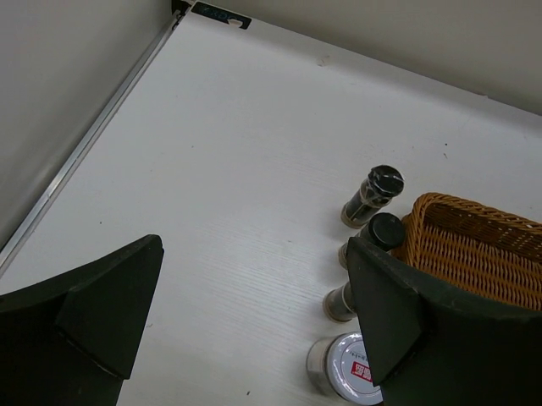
**Question:** Can you tell me which is farther away, the jar or the dark bottles?
[1] the dark bottles
[2] the jar
**Answer:** 1

**Question:** how wide would u say one of the dark bottles is
[1] 78 mm
[2] 36 mm
**Answer:** 2

